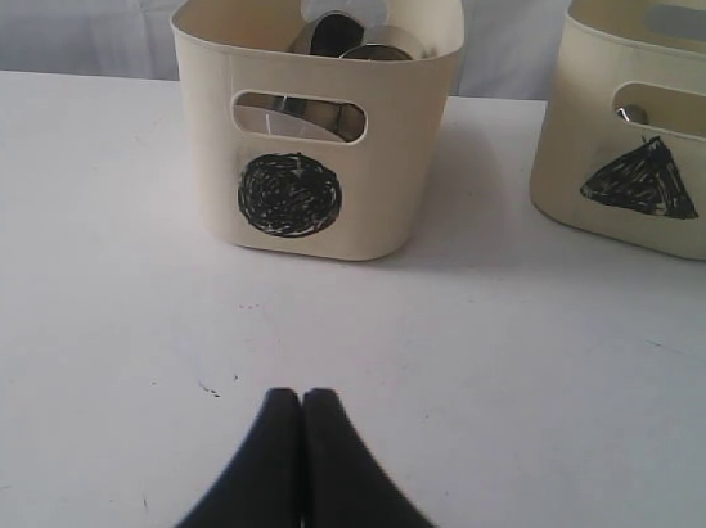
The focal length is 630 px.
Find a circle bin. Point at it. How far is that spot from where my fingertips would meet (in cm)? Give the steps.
Where the fingertips would meet: at (301, 434), depth ≈ 12.0 cm
Circle bin: at (398, 219), depth ≈ 41.8 cm
Forward = object depth − fingertip depth = 41.8 − 12.0 = 29.8 cm
Right of the fingertips ≈ 6.8 cm
Down from the fingertips ≈ -6.3 cm
Distance = √(forward² + right² + down²) = √(29.8² + 6.8² + (-6.3)²) = 31.2 cm
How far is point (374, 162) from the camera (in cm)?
38.0
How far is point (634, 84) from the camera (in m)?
0.383
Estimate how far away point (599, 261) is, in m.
0.450
